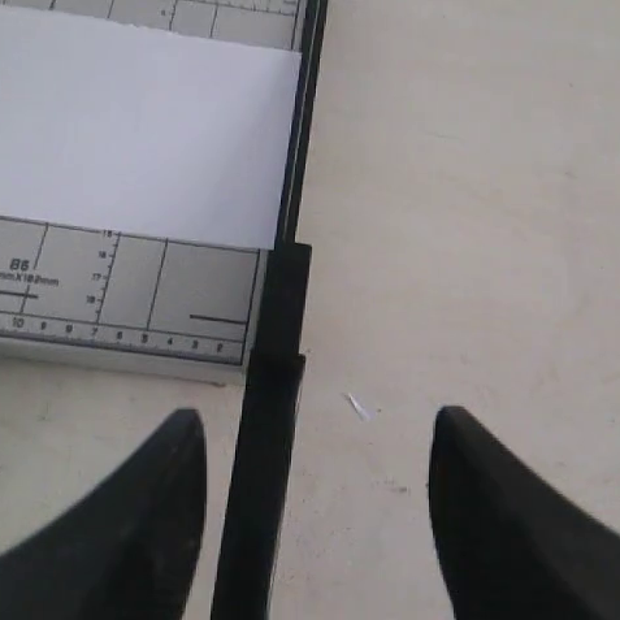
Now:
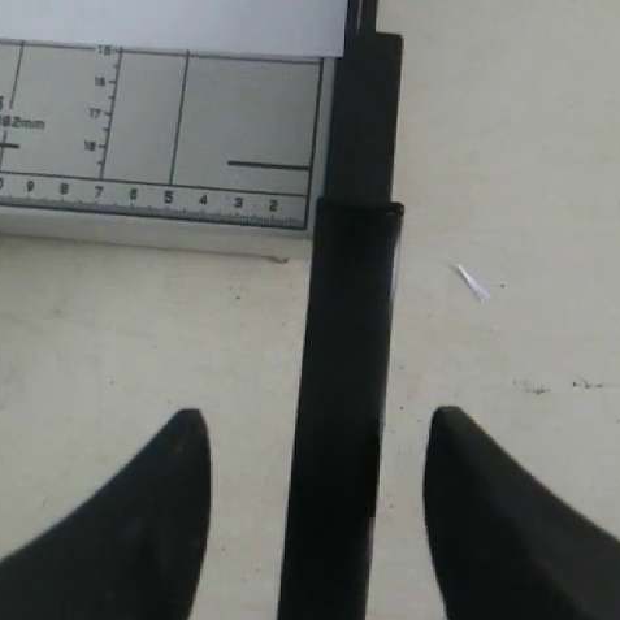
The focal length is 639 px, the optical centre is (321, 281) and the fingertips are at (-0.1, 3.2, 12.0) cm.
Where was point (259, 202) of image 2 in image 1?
[209, 344]
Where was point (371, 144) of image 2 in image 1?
[287, 313]
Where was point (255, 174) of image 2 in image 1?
[208, 325]
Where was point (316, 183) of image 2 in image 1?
[250, 335]
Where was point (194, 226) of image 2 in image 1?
[160, 359]
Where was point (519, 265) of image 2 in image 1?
[391, 396]
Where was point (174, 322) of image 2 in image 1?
[134, 430]
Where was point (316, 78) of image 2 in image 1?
[254, 262]
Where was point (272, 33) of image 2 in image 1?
[226, 230]
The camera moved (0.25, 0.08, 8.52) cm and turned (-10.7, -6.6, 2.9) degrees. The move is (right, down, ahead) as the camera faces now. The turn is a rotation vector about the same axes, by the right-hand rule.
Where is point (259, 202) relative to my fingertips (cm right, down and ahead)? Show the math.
Match in image 1: (209, 344)
Lens distortion: small
With the camera's turn undone = (209, 344) rotated by (10.7, 6.6, -2.9) degrees = (284, 228)
Shift in y = 228 - 202 = 26 px
Pixels from centre = 228 - 281 = -53 px
Depth = (focal length * move down - pixels from centre * move ahead) / shift = (639 * 0.08 - (-53) * 8.52) / 26 = (51.12 - (-451.56)) / 26 = 502.68 / 26 = 19.3 cm
Right of the camera = (x - centre x) * depth / focal length = (259 - 321) * 19.3 / 639 = -1.9 cm
Down from the camera = (y - centre y) * depth / focal length = (202 - 281) * 19.3 / 639 = -2.4 cm
From the fingertips = (right, down, depth) - fingertips = (-1.9, -2.4, 19.3) - (-0.1, 3.2, 12.0) = (-1.8, -5.6, 7.3) cm
Is that point where the fingertips would close? no
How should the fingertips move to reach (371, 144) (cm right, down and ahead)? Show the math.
Match in image 1: (287, 313)
Lens distortion: small
With the camera's turn undone = (287, 313) rotated by (10.7, 6.6, -2.9) degrees = (360, 193)
Shift in y = 193 - 144 = 49 px
Pixels from centre = 193 - 281 = -88 px
Depth = (focal length * move down - pixels from centre * move ahead) / shift = (639 * 0.08 - (-88) * 8.52) / 49 = (51.12 - (-749.76)) / 49 = 800.88 / 49 = 16.3 cm
Right of the camera = (x - centre x) * depth / focal length = (371 - 321) * 16.3 / 639 = 1.3 cm
Down from the camera = (y - centre y) * depth / focal length = (144 - 281) * 16.3 / 639 = -3.5 cm
From the fingertips = (right, down, depth) - fingertips = (1.3, -3.5, 16.3) - (-0.1, 3.2, 12.0) = (1.4, -6.7, 4.3) cm
Is that point where the fingertips would close? no
